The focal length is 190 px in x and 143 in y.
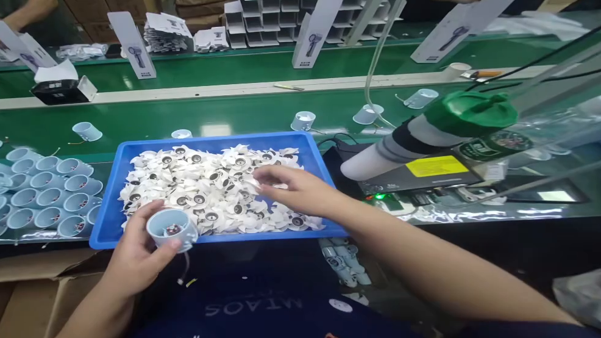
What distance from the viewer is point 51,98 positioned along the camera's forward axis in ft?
1.260

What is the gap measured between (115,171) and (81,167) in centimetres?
13.6

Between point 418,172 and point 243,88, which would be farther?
point 243,88

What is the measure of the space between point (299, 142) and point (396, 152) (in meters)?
0.235

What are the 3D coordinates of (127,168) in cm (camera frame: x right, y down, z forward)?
(-37.8, -0.4, 32.7)

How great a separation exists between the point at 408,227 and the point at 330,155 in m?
0.289

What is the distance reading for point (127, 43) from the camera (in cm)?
48.3

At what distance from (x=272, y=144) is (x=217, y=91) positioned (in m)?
0.389

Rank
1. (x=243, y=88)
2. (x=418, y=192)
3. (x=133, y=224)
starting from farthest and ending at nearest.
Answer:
(x=243, y=88)
(x=418, y=192)
(x=133, y=224)

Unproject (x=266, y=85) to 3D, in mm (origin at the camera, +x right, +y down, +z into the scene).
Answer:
(-120, -397, 704)

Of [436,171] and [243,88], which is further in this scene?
[243,88]

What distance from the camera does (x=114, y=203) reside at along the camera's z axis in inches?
10.64

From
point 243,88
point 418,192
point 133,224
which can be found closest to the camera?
point 133,224

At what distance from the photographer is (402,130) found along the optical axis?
1.019ft

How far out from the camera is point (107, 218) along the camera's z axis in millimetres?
248

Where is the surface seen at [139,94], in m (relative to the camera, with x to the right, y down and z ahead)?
(-0.568, -0.376, 0.549)

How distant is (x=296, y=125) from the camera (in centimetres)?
59.4

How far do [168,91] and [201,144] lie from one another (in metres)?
0.417

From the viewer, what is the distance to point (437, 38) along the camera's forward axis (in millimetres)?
927

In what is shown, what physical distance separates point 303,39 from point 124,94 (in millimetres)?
691

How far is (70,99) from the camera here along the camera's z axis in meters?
0.417

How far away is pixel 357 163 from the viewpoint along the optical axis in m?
0.387

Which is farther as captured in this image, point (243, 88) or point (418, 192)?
point (243, 88)
